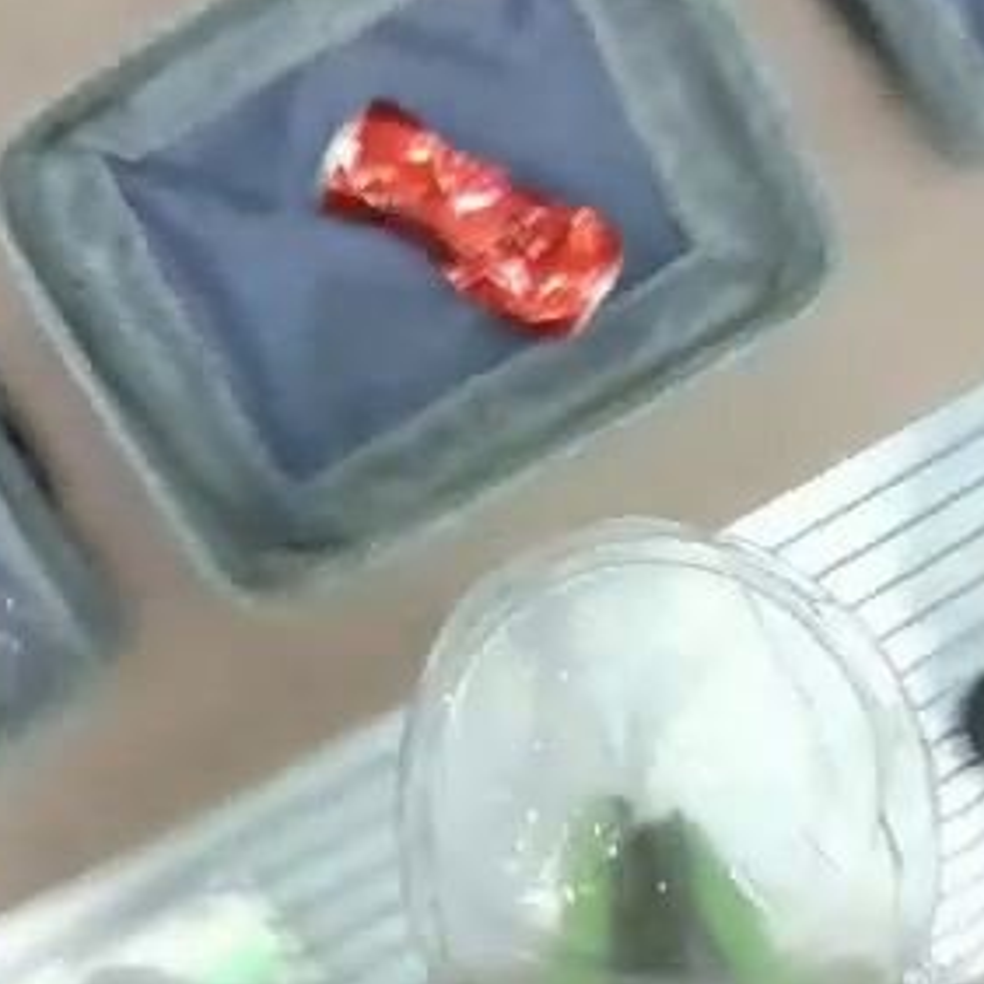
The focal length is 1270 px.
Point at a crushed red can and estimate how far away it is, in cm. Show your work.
Position in the image: (534, 260)
Opposite edges: (331, 147), (603, 292)
Size in the image = √((603 - 331)² + (292 - 147)²) = 308 px
Actual size ≈ 12.4 cm
Distance from the camera = focal length · actual size / size in the image = 1270 · 12.4 / 308 = 51.1 cm
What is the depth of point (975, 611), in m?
0.804
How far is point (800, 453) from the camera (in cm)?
59.4
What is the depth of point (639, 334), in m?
0.558
